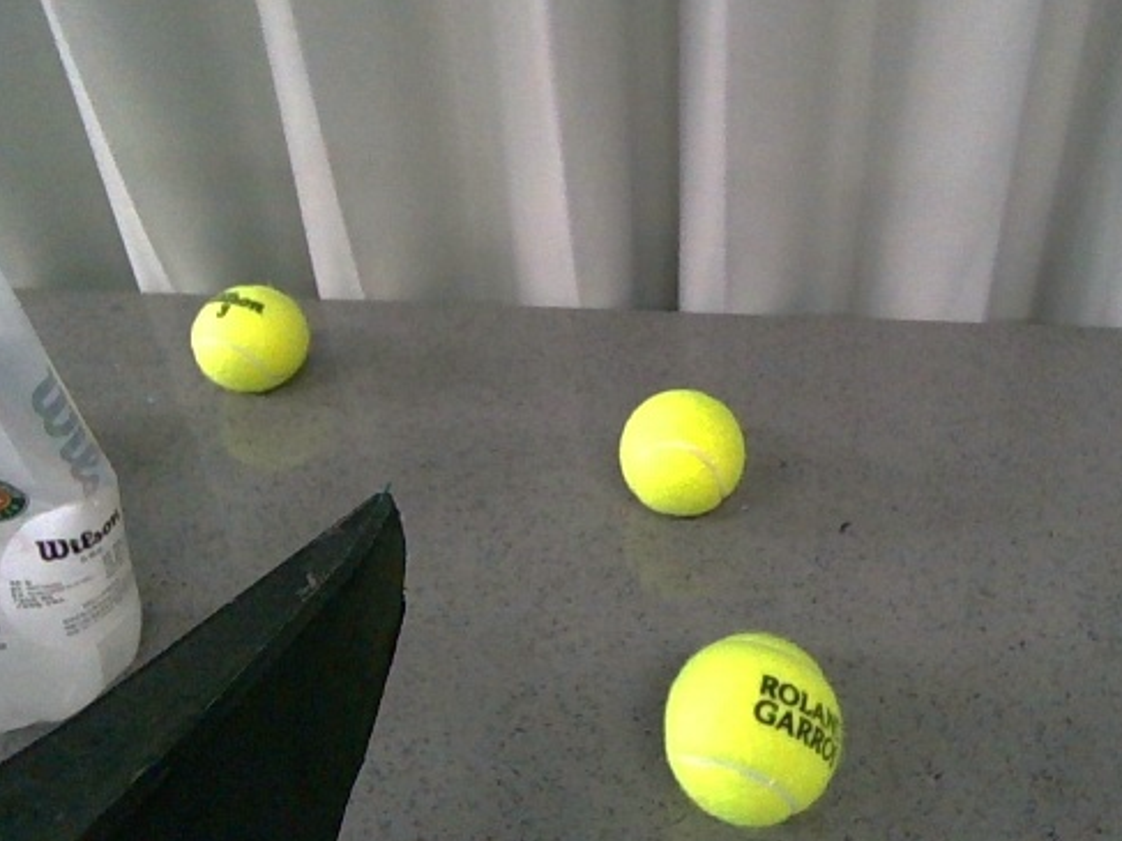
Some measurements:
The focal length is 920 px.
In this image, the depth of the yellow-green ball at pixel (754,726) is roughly thirty-two centimetres.
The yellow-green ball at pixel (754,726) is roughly seven centimetres across.
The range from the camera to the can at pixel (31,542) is thirty-four centimetres.
